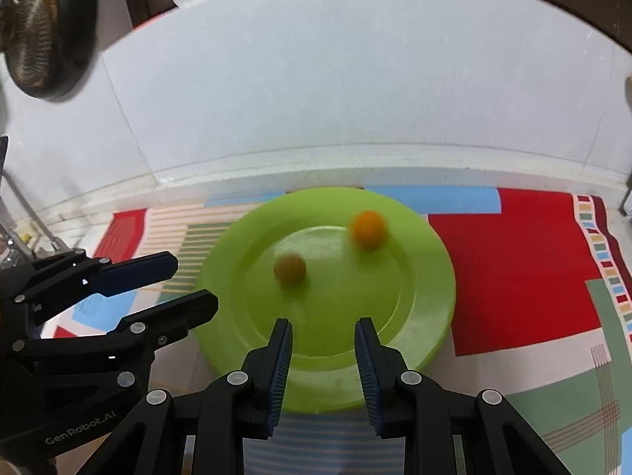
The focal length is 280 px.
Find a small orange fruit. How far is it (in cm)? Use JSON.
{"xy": [369, 232], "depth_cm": 23.7}
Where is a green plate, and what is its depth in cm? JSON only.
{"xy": [402, 284], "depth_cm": 21.5}
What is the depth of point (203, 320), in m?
0.13
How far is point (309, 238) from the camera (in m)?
0.26
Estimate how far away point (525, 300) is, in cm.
19.2
